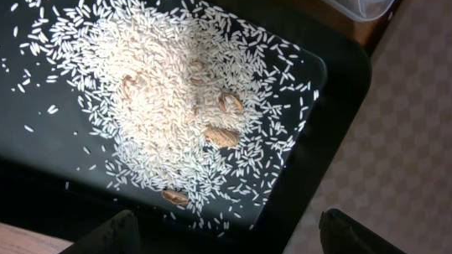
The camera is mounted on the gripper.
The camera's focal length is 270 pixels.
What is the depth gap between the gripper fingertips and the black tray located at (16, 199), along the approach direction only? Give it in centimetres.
6.9 centimetres
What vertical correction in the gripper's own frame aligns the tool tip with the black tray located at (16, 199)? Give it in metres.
down 0.050 metres
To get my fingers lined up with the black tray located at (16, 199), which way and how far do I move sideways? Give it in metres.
left 0.141 metres
